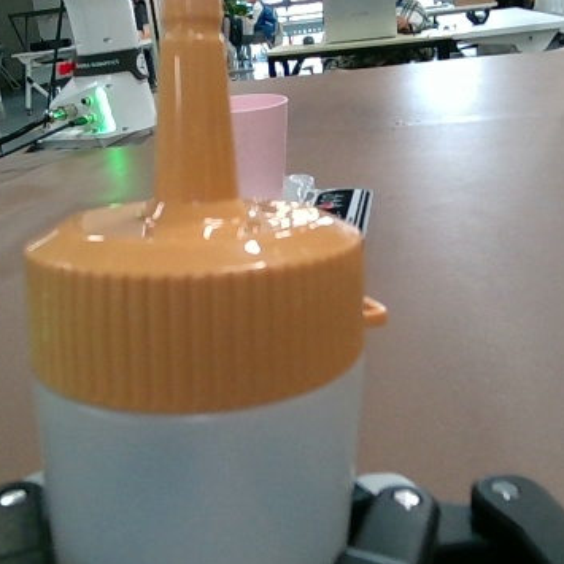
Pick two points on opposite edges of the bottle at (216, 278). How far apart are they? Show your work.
Real size ≈ 4.9 cm
Endpoints: (26, 278), (363, 278)
Apparent size = 363 - 26 = 337 px
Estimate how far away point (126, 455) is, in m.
0.082
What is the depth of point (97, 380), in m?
0.081
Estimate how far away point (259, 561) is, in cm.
8.4
